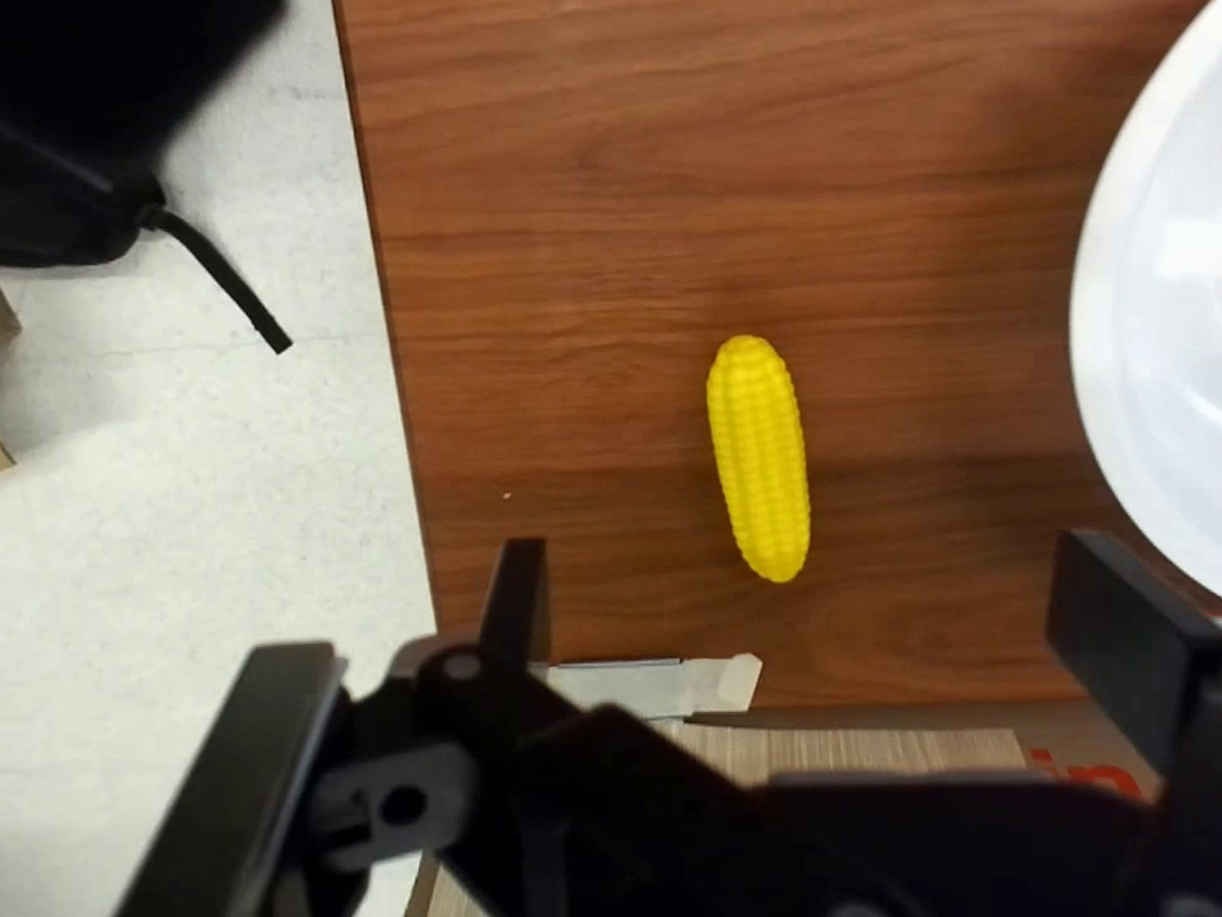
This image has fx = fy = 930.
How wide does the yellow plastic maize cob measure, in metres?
0.029
